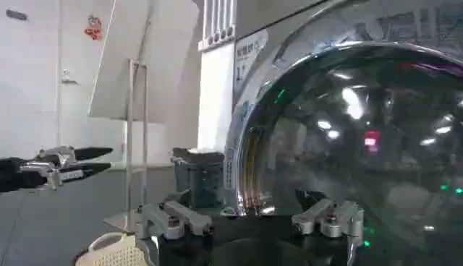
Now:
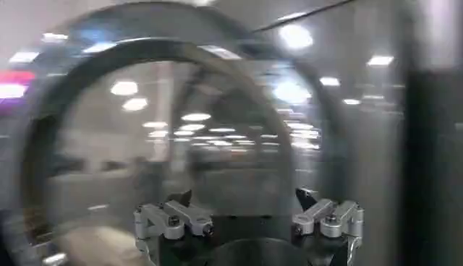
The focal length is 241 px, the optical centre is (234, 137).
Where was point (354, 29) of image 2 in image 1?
out of view
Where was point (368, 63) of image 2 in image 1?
out of view
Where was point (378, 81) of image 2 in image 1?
out of view
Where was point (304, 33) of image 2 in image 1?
out of view
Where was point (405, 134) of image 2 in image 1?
out of view
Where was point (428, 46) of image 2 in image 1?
out of view
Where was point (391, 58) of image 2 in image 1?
out of view
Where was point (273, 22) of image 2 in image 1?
out of view
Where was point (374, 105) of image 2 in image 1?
out of view
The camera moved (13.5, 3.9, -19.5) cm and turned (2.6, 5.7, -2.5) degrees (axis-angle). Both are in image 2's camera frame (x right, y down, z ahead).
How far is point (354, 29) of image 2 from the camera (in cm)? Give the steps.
In image 1: out of view, so can't triangulate
Estimated depth: about 42.0 cm
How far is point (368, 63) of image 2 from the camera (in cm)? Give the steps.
In image 1: out of view, so can't triangulate
Estimated depth: about 40.3 cm
